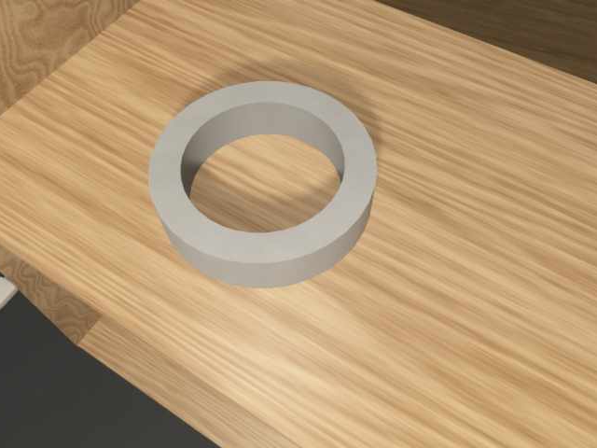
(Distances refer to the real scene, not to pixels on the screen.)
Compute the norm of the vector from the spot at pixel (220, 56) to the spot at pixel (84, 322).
10.7 inches
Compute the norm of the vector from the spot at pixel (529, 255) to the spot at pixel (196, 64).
8.3 inches
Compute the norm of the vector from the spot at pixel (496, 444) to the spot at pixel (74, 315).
14.1 inches
